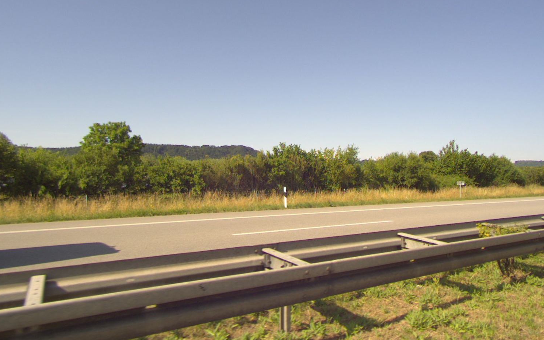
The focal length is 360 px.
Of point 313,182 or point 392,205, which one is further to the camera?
point 313,182

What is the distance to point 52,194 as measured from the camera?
5.69m

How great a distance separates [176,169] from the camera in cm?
2544

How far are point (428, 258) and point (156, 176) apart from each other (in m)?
22.9

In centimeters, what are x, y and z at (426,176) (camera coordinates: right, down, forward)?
(1528, 65, 3662)

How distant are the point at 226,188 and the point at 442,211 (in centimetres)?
1815

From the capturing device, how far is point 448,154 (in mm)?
44408

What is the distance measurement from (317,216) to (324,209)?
2.97 metres

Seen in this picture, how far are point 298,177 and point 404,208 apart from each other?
16.8 m

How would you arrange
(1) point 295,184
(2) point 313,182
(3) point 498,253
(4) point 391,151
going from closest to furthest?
(3) point 498,253 → (1) point 295,184 → (2) point 313,182 → (4) point 391,151

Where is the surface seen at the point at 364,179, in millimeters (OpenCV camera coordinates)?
(9228, 869, 36774)

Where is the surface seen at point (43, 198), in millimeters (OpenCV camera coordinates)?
(-3713, 445, 5641)

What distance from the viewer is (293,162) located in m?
30.6

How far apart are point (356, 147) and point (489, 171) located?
2207 centimetres

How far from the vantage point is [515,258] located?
238 inches

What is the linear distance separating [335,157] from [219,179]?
37.3 feet

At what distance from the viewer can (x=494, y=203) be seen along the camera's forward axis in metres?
18.9

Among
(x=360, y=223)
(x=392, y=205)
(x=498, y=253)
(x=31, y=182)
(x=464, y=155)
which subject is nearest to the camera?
(x=498, y=253)

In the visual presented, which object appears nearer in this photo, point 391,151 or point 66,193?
point 66,193

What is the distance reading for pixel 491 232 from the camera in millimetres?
4512

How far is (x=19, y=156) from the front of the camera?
5497 mm

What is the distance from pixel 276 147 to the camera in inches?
1275

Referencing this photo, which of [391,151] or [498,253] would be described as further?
[391,151]
